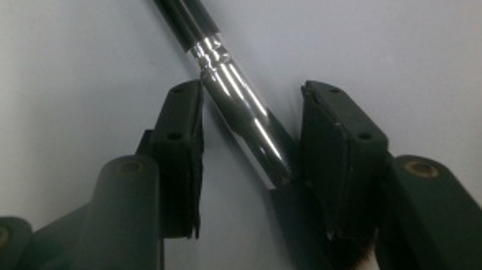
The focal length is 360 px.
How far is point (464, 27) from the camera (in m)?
0.11
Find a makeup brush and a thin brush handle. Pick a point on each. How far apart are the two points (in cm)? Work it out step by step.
Makeup brush: pixel (328, 256), depth ~ 8.7 cm
Thin brush handle: pixel (252, 122), depth ~ 9.0 cm
Gap in the image plane ~ 3.7 cm
Depth gap = 9.0 - 8.7 = 0.3 cm
Total distance = sqrt(gap in the image plane**2 + depth gap**2) = sqrt(3.7**2 + 0.3**2) = 3.7 cm
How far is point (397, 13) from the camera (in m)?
0.11
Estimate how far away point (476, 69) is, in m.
0.11
